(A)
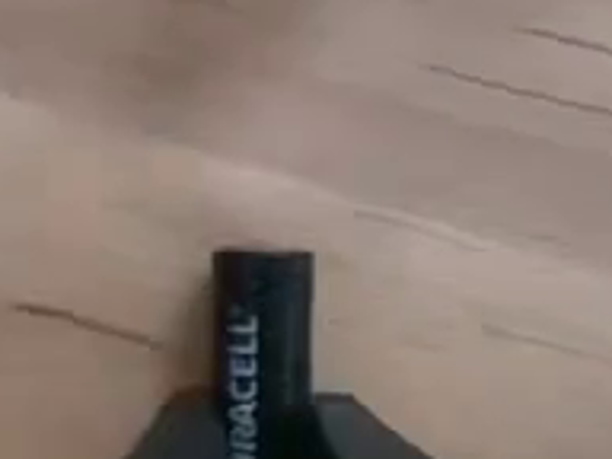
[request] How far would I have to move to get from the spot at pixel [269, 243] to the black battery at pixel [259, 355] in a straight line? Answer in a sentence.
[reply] It's about 0.5 inches.
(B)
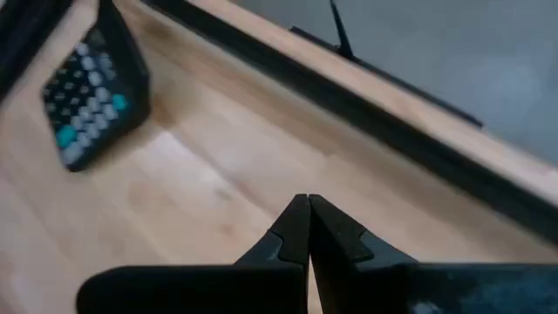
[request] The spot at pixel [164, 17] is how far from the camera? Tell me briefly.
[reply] About 11.8 inches from the camera.
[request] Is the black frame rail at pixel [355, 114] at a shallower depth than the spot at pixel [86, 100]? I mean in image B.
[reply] yep
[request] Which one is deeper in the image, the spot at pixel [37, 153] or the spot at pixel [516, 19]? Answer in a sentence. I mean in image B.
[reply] It's the spot at pixel [516, 19].
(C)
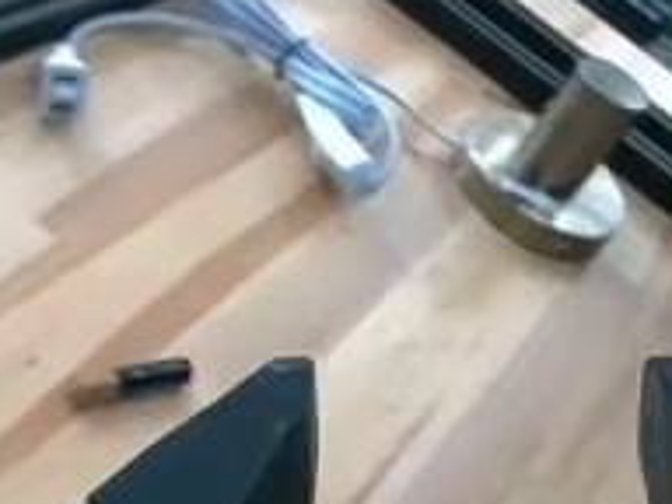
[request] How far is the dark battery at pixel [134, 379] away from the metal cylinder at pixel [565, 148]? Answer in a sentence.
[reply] The distance is about 10.6 inches.
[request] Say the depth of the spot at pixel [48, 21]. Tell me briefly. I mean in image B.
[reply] About 13.2 inches from the camera.
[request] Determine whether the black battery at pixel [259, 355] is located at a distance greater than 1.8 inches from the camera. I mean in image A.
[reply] yep
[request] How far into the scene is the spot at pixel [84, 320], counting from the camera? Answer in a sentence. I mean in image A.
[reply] The camera is 4.0 inches from the spot at pixel [84, 320].
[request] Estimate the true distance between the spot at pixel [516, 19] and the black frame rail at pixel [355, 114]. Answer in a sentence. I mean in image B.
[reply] The distance is about 41.2 inches.
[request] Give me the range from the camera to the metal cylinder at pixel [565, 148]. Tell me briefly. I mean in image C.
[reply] 22.1 inches or so.
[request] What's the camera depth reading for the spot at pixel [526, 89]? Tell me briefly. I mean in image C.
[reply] Estimated at 26.1 inches.
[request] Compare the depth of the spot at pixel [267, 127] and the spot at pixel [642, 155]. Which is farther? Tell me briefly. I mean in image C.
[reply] the spot at pixel [642, 155]
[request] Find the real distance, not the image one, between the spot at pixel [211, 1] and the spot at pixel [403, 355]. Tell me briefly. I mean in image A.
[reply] Estimated: 1.6 inches.
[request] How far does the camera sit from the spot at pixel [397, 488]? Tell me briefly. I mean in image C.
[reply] Close to 16.3 inches.
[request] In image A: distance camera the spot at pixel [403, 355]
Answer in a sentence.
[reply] The camera is 4.3 inches from the spot at pixel [403, 355].
